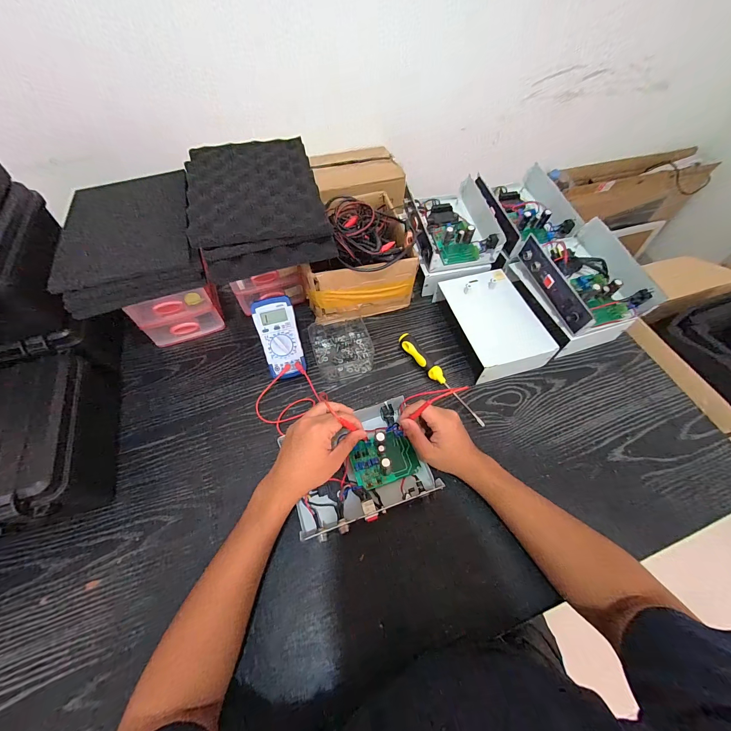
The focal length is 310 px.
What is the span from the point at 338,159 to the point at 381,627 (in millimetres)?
1132

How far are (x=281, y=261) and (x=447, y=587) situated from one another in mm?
524

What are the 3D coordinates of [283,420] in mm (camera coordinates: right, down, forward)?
(-141, 94, 531)

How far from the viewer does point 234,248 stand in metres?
0.470

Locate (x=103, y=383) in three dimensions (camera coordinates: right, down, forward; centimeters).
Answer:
(-46.1, 3.2, 54.7)

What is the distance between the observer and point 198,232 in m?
0.465

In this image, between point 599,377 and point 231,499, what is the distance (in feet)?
2.212

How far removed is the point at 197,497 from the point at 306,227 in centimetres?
44.4

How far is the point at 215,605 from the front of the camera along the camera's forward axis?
1.101 ft

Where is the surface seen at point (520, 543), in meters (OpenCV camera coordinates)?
(0.214, 0.246, 0.431)

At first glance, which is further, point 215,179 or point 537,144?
point 537,144

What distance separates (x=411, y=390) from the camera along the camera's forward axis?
568 millimetres

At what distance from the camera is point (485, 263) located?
0.638m

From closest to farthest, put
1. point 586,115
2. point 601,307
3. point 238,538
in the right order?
point 238,538 → point 601,307 → point 586,115

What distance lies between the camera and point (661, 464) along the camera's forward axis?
1.642 feet

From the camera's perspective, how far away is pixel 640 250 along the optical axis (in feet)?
5.401

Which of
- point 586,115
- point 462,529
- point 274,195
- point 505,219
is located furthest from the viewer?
point 586,115

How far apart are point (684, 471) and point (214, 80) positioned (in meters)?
1.675

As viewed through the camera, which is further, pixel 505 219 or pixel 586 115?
pixel 586 115

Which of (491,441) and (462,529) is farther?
(491,441)

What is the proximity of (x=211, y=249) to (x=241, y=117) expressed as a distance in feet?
3.615

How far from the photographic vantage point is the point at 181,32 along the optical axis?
99.1 cm

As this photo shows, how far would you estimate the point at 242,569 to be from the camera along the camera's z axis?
0.354 metres
